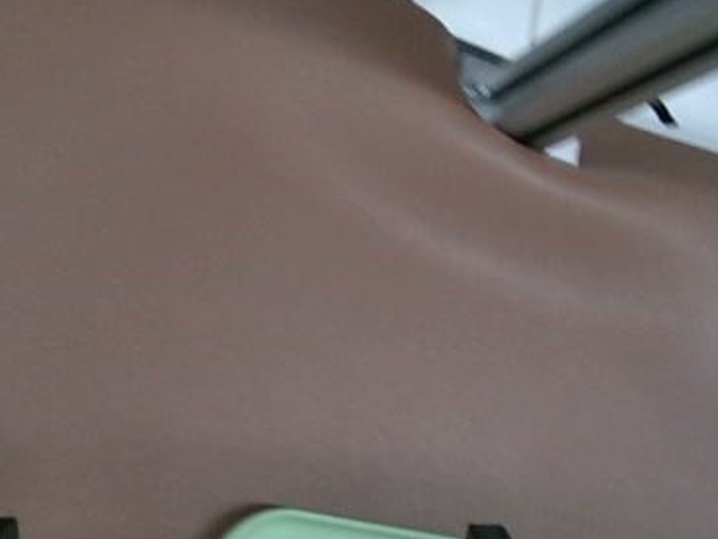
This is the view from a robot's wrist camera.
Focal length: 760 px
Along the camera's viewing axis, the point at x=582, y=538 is 40.0 cm out.
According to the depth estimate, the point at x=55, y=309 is 30.9 cm from the camera.
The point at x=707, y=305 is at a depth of 45.9 cm.
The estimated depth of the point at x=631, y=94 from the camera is 34.4 cm.
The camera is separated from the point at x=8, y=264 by 30.4 cm.
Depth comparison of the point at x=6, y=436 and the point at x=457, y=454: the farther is the point at x=457, y=454.
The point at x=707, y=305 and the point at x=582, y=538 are 15.8 cm apart.
